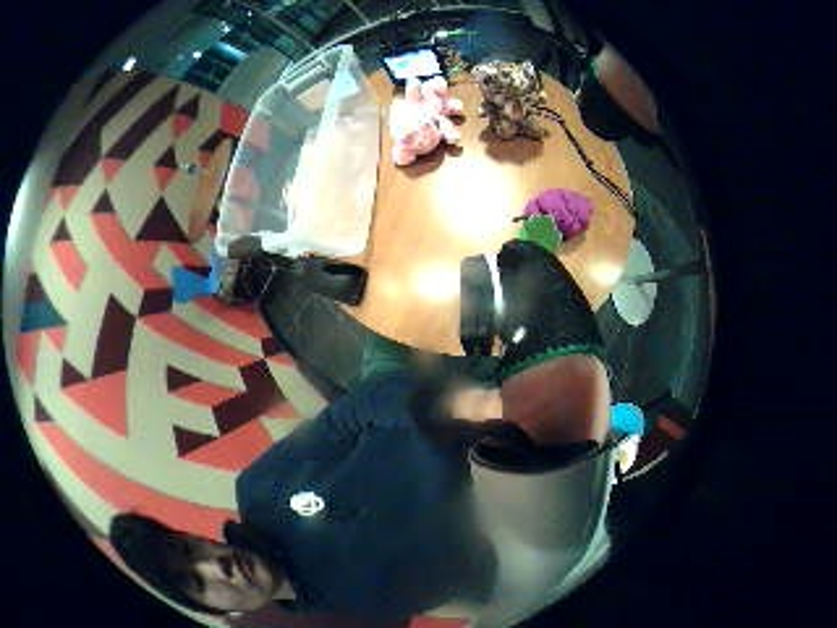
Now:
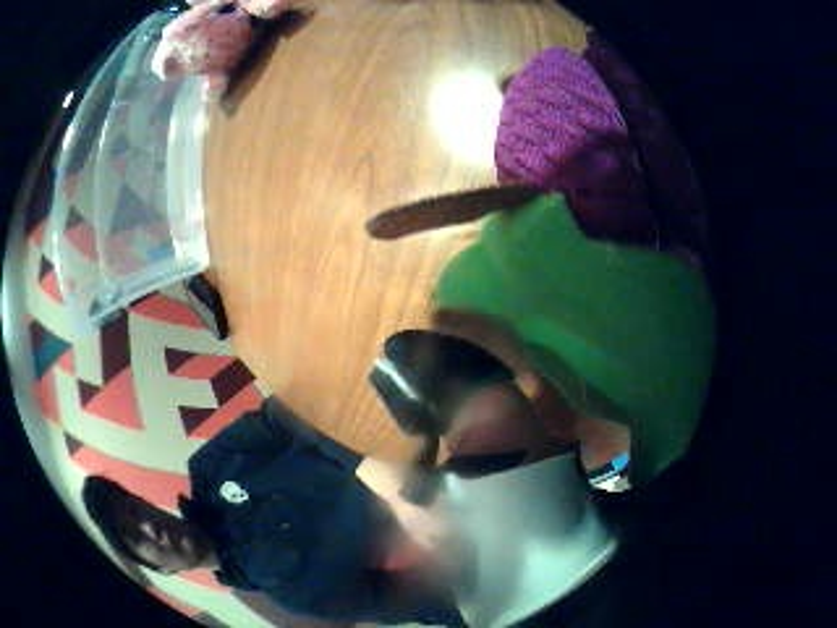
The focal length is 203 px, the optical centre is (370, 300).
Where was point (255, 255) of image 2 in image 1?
[427, 241]
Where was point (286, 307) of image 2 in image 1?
[445, 263]
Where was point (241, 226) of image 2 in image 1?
[418, 229]
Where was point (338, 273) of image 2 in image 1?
[479, 245]
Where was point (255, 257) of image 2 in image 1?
[426, 243]
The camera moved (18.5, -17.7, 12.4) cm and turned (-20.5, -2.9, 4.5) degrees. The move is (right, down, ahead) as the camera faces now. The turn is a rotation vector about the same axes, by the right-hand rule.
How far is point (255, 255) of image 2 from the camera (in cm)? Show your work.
In image 1: (427, 241)
Lens distortion: too large to triangulate
Estimated depth: about 14.0 cm
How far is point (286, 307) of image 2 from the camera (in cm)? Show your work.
In image 1: (445, 263)
Lens distortion: small
With the camera's turn undone = (445, 263) rotated by (20.5, 2.9, -4.5) degrees = (463, 169)
Shift in x = 463 - 286 = 177 px
Pixels from centre = 463 - 370 = 93 px
Depth = (focal length * move right - pixels from centre * move ahead) / shift = (203 * 18.5 - 93 * 12.4) / 177 = (3755.5 - 1153.2) / 177 = 2602.3 / 177 = 14.7 cm
